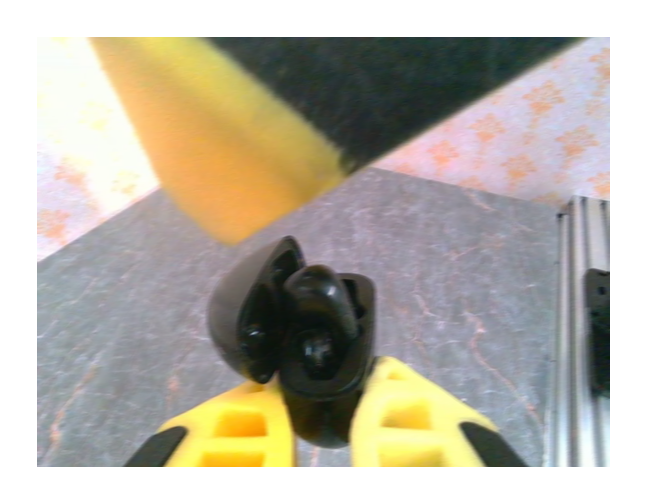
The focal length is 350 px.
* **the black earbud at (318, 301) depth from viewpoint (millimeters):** 82
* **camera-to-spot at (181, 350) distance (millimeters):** 412
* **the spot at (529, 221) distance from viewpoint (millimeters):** 582
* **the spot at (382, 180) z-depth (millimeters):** 698
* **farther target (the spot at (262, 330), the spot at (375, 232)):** spot at (375, 232)
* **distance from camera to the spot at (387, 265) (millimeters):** 513
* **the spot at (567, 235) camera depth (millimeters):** 560
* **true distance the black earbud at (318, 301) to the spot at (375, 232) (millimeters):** 502
